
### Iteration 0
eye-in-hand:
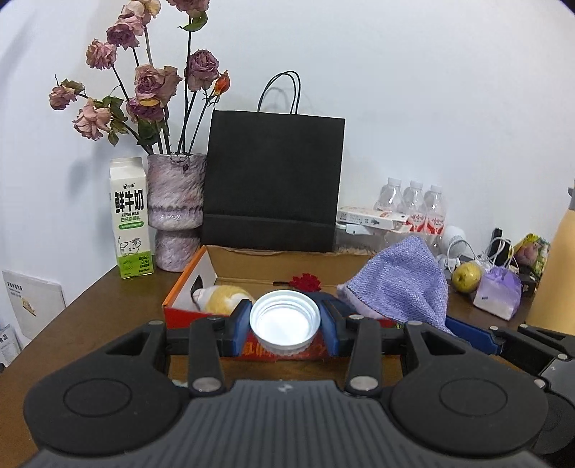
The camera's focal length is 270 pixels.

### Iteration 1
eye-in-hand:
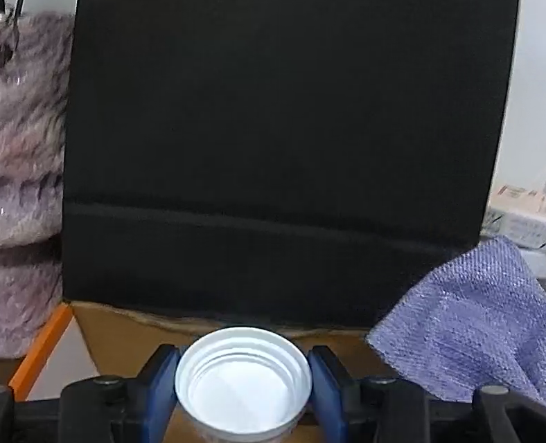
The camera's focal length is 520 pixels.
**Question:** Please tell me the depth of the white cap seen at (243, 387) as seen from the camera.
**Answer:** 0.129 m

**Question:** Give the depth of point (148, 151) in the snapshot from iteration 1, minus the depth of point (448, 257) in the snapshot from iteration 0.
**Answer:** -0.267 m

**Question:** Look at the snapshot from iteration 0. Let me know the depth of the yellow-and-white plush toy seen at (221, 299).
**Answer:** 0.298 m

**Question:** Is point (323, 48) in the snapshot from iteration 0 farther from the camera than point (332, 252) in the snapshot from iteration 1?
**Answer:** yes

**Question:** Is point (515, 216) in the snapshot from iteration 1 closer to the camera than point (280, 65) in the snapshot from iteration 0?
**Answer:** yes

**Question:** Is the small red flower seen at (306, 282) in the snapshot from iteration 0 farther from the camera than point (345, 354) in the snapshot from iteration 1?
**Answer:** yes

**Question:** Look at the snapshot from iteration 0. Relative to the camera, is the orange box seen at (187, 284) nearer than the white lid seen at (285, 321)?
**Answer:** no

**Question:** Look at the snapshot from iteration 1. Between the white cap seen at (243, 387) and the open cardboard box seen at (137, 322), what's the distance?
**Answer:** 0.181 m

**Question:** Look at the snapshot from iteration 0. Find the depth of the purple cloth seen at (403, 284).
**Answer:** 0.197 m

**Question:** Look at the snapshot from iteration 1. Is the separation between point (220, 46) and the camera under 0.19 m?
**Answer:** no

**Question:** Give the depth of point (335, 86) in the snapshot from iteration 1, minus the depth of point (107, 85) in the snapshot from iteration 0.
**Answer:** -0.222 m

